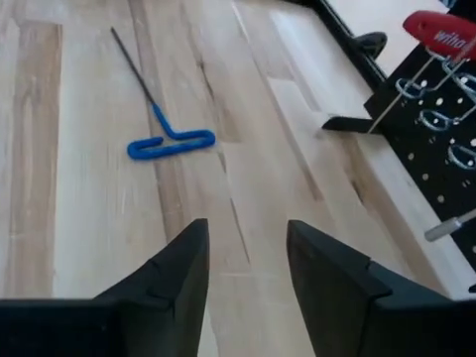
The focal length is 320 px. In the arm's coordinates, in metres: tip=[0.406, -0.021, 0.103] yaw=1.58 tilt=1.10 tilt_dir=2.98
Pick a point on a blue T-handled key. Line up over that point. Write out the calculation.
Blue T-handled key: at (171, 144)
Going straight down, the gripper lands at: (179, 326)
Error right in the image ~ -0.022 m
Error up in the image ~ 0.143 m
Image right, in the arm's axes = (cos(yaw), sin(yaw)) = (cos(1.58), sin(1.58)) = (-0.009, 1.000)
Image up, in the arm's axes = (-sin(yaw), cos(yaw)) = (-1.000, -0.009)
Move = error right * image right + error up * image up = -0.022 * (-0.009, 1.000) + 0.143 * (-1.000, -0.009) = (-0.143, -0.023) m
Target = tip + move = (0.406, -0.021) + (-0.143, -0.023) = (0.263, -0.044) m
Length of the move = sqrt((-0.143)**2 + (-0.023)**2) = 0.145 m
Lined up before the move (within 0.02 m)? 0.145 >= 0.02, so no
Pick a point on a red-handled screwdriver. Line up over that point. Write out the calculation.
Red-handled screwdriver: at (450, 36)
Going straight down, the gripper lands at: (179, 326)
Error right in the image ~ 0.167 m
Error up in the image ~ 0.193 m
Image right, in the arm's axes = (cos(yaw), sin(yaw)) = (cos(1.58), sin(1.58)) = (-0.009, 1.000)
Image up, in the arm's axes = (-sin(yaw), cos(yaw)) = (-1.000, -0.009)
Move = error right * image right + error up * image up = 0.167 * (-0.009, 1.000) + 0.193 * (-1.000, -0.009) = (-0.195, 0.165) m
Target = tip + move = (0.406, -0.021) + (-0.195, 0.165) = (0.211, 0.144) m
Length of the move = sqrt((-0.195)**2 + 0.165**2) = 0.255 m
Lined up before the move (within 0.02 m)? 0.255 >= 0.02, so no
